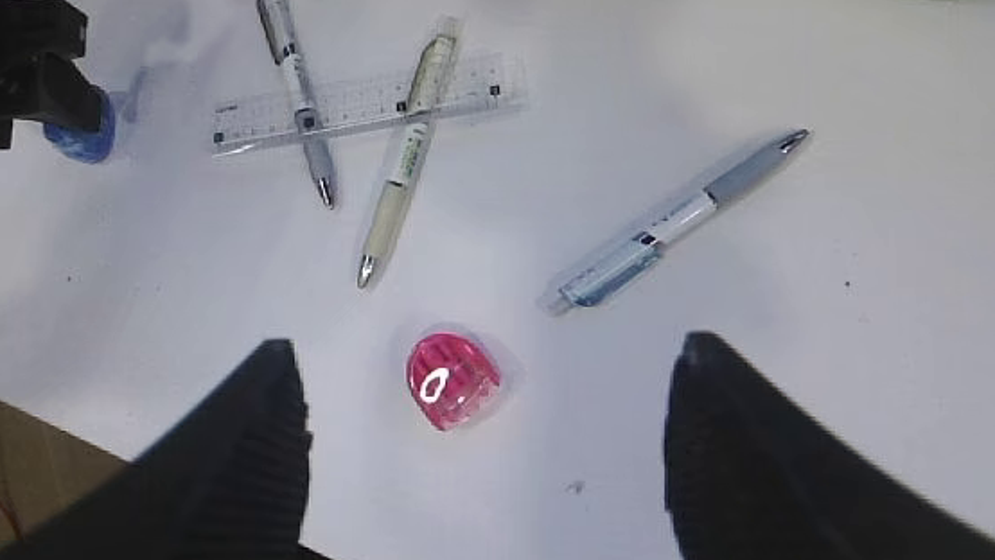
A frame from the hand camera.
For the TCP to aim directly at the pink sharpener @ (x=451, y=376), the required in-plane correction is 9 mm left and 178 mm down.
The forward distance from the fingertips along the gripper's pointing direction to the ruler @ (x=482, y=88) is 332 mm.
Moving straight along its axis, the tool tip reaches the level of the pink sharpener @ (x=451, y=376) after 231 mm.
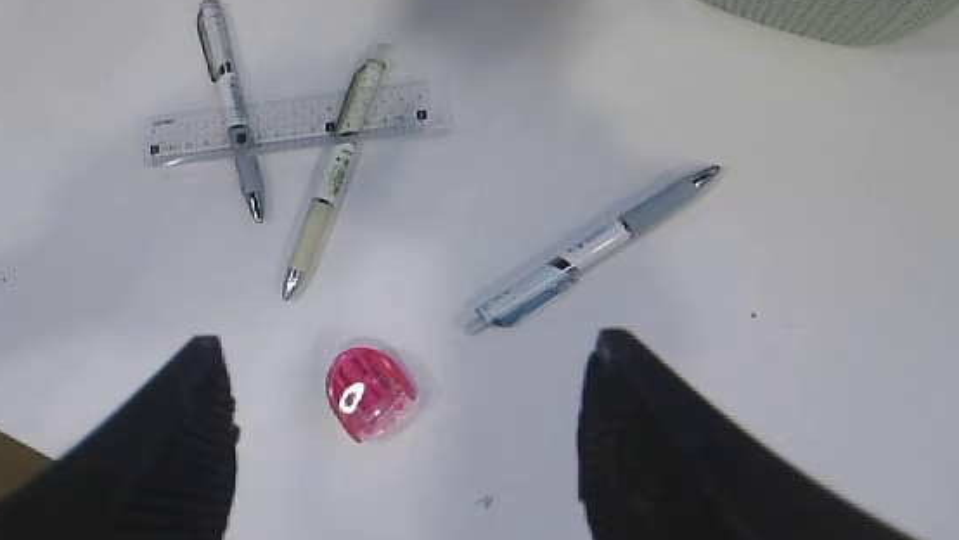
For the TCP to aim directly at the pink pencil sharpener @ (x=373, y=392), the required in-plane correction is 9 mm left and 188 mm down.
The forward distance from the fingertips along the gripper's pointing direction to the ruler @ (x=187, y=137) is 343 mm.
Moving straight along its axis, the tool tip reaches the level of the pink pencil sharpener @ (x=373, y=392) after 228 mm.
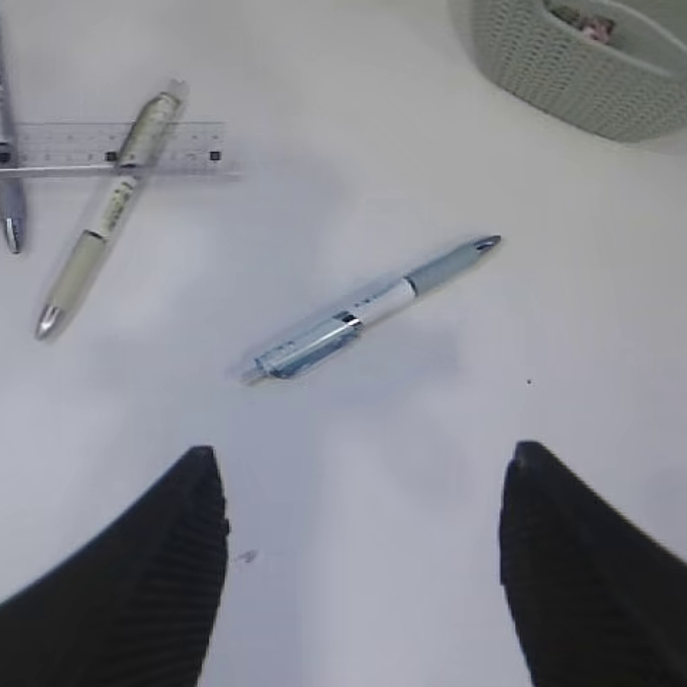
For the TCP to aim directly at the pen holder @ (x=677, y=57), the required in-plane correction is 139 mm right and 49 mm up.
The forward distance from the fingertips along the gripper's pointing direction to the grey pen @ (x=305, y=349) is 195 mm.
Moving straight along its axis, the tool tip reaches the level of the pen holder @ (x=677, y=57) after 215 mm.
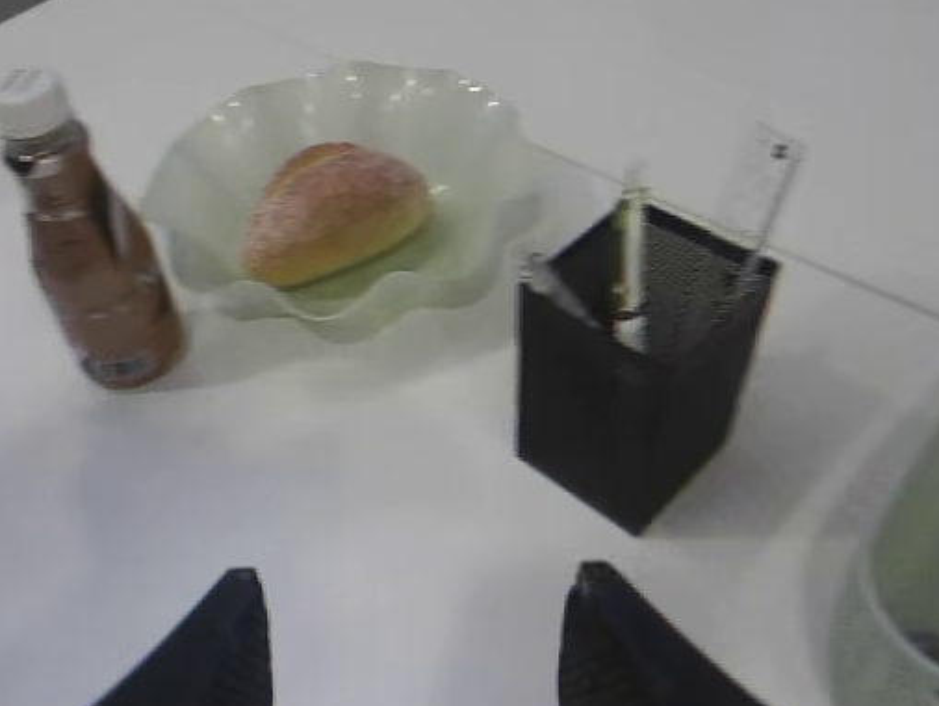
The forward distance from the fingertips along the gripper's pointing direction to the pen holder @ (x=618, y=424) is 220 mm.
